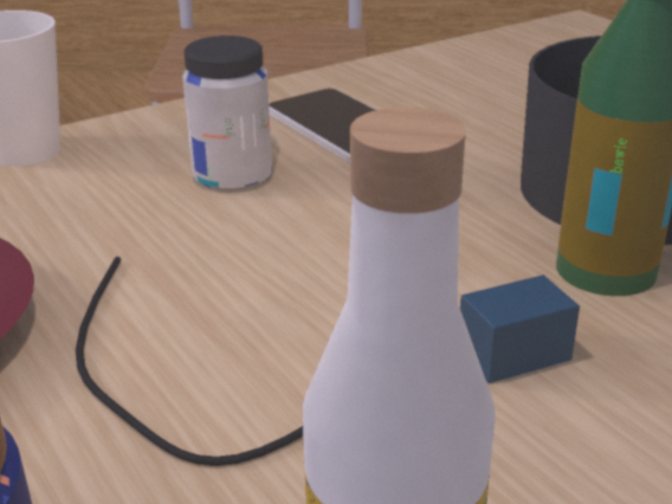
What's the distance to the jar seen at <227, 112> from the camera position? A rough figure will do. Reply in plain English.
The z-distance from the camera to the jar seen at <227, 112> is 70 cm.
Distance of the jar seen at <227, 112> relative to the block seen at <521, 327>? A rough figure will do. Reply in plain English.
The block seen at <521, 327> and the jar seen at <227, 112> sit about 29 cm from each other.
Need the camera-distance difference: the block seen at <521, 327> minus the surface at <394, 208>. A rough figure will do. Reply in plain English.
Measured from the camera, the block seen at <521, 327> sits behind the surface at <394, 208> by 27 cm.
What's the distance from my viewpoint to the bottle seen at <628, 139>? A rough figure will do. Reply in plain English.
Along the camera's viewing axis, the bottle seen at <628, 139> is 55 cm out.
camera to the surface at <518, 424> distance pls
A rough figure will do. Reply in plain English.
Looking through the camera, the surface at <518, 424> is about 50 cm away.
